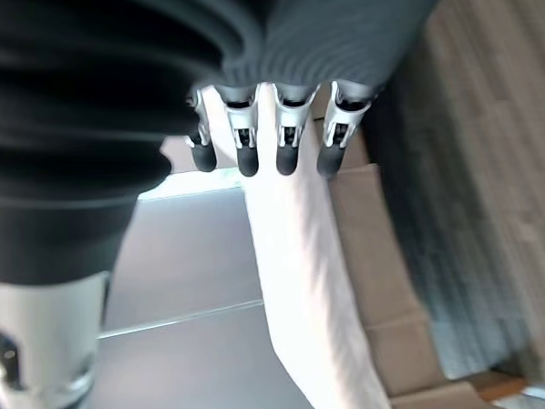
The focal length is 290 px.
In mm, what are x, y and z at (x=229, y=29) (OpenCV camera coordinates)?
(-10, -39, 65)

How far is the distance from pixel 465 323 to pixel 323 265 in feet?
2.053

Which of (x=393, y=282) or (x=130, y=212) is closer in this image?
(x=130, y=212)

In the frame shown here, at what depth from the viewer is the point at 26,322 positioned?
68 millimetres

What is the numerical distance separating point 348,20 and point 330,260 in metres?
0.778

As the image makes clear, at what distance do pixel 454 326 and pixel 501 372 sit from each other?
188 millimetres

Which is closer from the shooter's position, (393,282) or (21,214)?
(21,214)

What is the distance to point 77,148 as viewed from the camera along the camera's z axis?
0.060 metres

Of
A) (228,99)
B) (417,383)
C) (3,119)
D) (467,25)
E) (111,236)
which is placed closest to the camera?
(3,119)

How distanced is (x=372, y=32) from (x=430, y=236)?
1225 mm

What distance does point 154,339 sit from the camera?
82.24 inches

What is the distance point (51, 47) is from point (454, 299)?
128.3 centimetres

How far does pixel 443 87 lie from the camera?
103.1cm

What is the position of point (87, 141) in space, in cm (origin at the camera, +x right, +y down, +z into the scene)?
(-4.0, -1.4, 6.1)

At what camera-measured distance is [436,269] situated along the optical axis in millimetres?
1134

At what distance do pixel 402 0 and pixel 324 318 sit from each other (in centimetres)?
79.5

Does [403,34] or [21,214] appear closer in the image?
[21,214]

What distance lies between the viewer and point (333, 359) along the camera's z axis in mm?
754

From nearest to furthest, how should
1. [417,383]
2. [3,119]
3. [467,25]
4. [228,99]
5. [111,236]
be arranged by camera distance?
[3,119] < [111,236] < [228,99] < [417,383] < [467,25]

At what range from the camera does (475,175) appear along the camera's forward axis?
3.101ft

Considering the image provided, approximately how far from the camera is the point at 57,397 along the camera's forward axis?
3.07 inches

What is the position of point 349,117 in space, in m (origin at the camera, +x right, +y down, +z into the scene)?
(0.032, -0.037, 0.125)

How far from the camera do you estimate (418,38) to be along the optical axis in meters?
1.112
